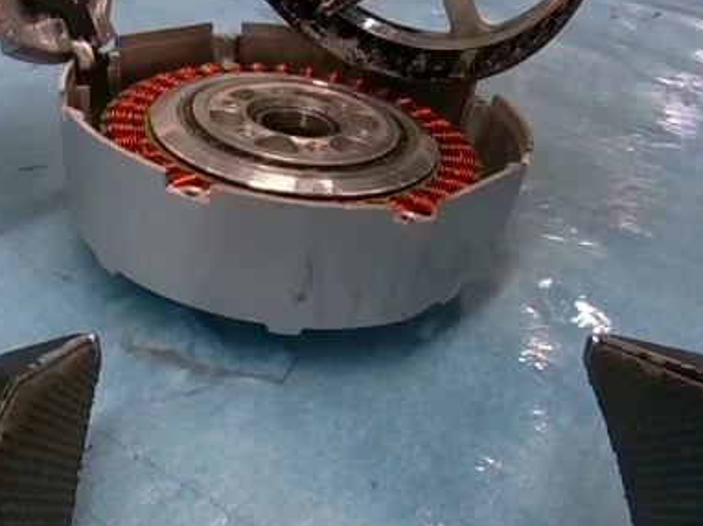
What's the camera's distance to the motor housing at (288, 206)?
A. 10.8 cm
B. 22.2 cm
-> A. 10.8 cm
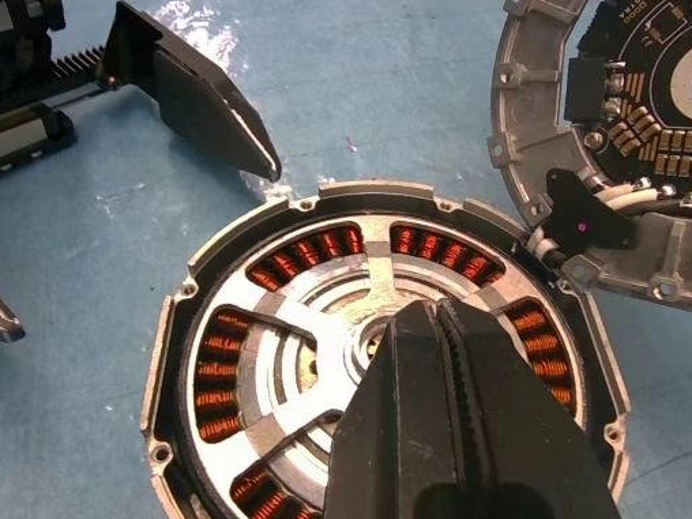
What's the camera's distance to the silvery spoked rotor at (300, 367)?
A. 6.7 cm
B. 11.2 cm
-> B. 11.2 cm
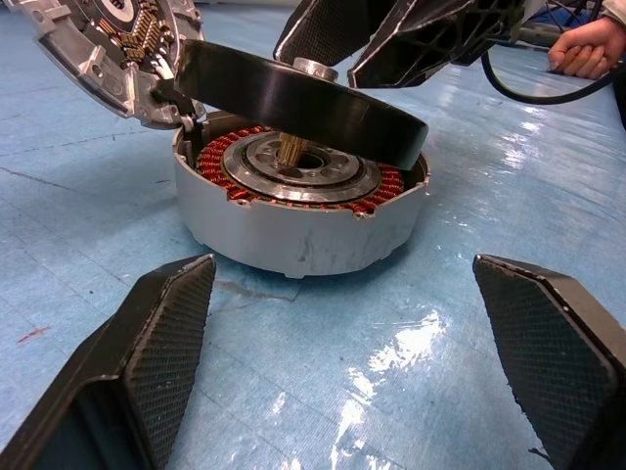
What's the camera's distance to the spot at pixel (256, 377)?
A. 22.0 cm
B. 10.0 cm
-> B. 10.0 cm
